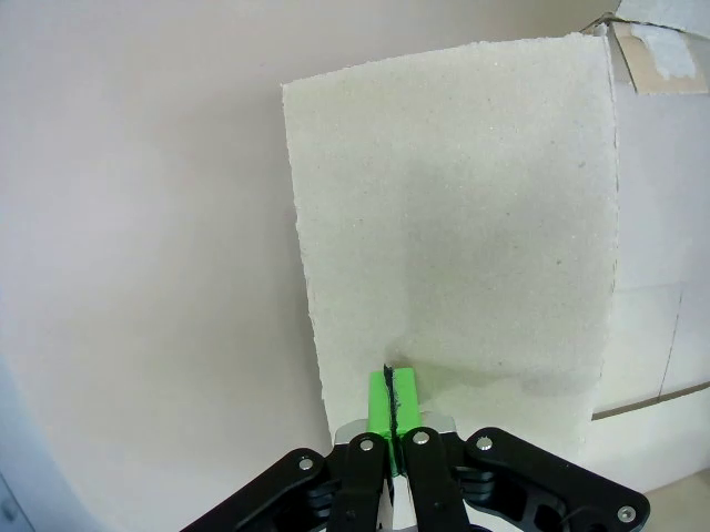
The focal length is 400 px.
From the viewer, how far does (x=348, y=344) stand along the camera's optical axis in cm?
14.9

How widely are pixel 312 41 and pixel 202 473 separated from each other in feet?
1.098

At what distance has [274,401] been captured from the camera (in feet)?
0.861

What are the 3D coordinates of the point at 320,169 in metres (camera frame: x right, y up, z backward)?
(-0.010, 0.034, -0.132)

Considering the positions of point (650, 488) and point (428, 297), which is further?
point (650, 488)

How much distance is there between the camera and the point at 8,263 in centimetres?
26.1

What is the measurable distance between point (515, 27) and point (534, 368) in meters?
0.171

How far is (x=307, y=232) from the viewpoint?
14.0 cm

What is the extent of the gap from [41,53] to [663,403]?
21.48 inches

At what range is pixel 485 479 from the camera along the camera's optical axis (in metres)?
0.091

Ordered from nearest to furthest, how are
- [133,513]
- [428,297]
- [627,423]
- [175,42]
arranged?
1. [428,297]
2. [175,42]
3. [627,423]
4. [133,513]

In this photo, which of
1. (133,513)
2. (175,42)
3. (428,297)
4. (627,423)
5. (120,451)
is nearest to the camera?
(428,297)

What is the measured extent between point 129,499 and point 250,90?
0.416 m

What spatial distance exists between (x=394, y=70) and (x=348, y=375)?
11.1 cm

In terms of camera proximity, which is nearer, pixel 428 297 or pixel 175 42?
pixel 428 297

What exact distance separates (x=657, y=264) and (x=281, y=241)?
0.235 m

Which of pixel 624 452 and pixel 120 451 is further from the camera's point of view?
pixel 120 451

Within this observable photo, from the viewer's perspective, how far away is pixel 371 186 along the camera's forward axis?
5.07 inches

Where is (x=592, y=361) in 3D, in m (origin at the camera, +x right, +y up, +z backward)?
(0.085, -0.033, -0.122)

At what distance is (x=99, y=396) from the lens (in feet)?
0.945

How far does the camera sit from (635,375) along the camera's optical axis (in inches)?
8.95

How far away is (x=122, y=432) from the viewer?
29.9cm

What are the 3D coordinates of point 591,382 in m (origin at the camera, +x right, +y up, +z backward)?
(0.087, -0.041, -0.124)
